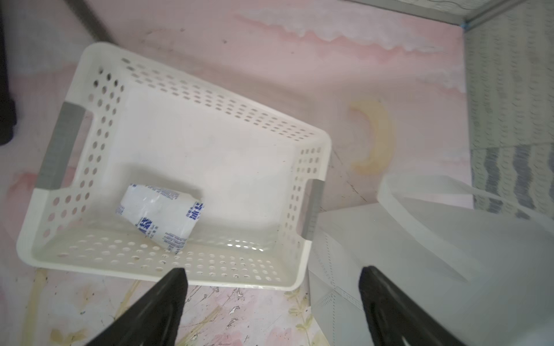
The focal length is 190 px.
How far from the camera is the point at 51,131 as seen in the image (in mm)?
236

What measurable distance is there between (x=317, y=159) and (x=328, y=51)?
0.715 feet

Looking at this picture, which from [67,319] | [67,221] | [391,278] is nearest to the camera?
[391,278]

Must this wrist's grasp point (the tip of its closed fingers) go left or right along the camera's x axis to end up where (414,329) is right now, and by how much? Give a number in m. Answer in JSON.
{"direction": "right", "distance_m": 0.045}

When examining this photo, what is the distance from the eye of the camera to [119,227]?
262 mm

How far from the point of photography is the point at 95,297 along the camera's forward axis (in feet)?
0.834

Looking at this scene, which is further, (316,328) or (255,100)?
(316,328)

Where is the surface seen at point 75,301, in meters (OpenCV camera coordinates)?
(-0.252, 0.160, 0.248)

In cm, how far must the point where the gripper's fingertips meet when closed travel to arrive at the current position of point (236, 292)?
26.3

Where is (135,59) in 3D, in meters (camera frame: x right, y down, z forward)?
(-0.147, -0.110, 0.208)

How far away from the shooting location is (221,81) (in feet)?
0.998

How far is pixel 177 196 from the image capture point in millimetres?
260

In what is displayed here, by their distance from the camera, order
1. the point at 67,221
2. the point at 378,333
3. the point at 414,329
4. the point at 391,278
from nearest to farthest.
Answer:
the point at 414,329, the point at 378,333, the point at 391,278, the point at 67,221

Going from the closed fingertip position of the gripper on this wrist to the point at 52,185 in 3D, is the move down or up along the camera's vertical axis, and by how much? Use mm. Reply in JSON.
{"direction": "up", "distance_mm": 35}

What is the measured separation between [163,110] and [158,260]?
185 mm

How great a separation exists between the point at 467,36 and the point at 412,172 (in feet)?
1.248

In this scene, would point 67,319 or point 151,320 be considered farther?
point 67,319

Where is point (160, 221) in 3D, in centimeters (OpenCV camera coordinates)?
(-14.5, 6.4, 24.9)

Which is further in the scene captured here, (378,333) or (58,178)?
(58,178)

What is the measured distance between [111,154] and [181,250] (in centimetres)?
15.2

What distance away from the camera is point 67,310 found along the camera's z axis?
245 mm

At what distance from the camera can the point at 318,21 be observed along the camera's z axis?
36.0 centimetres

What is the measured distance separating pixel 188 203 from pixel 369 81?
1.315 ft

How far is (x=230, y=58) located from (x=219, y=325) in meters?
0.395

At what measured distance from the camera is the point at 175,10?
283 mm

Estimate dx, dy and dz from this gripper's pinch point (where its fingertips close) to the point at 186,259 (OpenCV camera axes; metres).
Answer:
(-0.114, 0.062, 0.160)

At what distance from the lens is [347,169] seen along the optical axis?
382 millimetres
